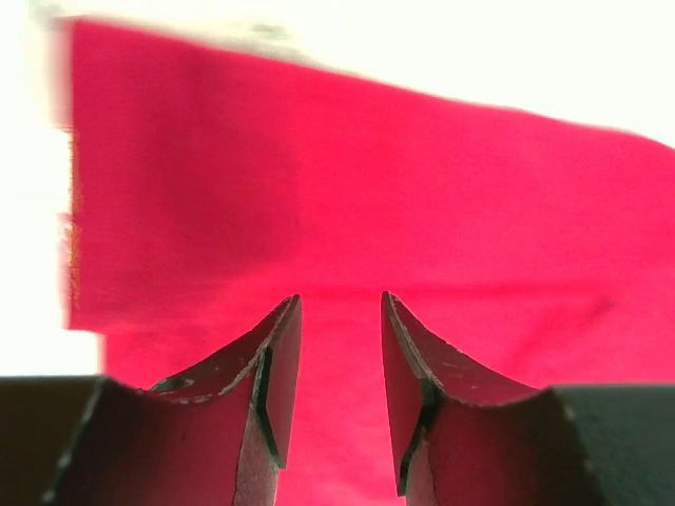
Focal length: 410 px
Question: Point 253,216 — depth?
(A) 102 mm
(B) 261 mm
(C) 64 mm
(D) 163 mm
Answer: (D)

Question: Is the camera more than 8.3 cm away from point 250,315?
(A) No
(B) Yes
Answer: (B)

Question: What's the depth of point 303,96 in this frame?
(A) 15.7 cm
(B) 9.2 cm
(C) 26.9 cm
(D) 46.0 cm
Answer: (A)

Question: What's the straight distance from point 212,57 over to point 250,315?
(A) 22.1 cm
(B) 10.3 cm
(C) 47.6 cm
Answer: (B)

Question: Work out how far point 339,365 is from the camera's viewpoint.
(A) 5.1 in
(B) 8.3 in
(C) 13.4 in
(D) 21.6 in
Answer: (B)

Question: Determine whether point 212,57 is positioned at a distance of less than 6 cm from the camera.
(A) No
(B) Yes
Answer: (A)

